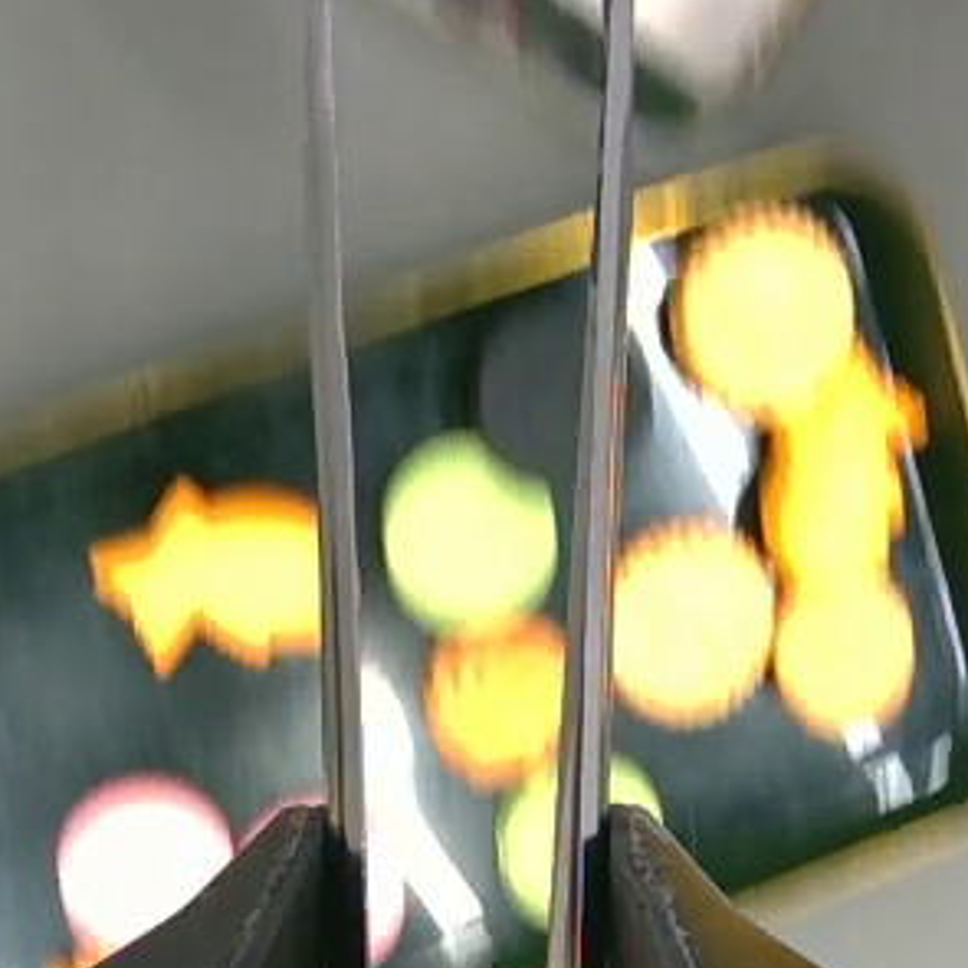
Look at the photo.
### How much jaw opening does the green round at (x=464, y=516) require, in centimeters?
4 cm

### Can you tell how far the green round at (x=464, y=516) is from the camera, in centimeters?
33 cm

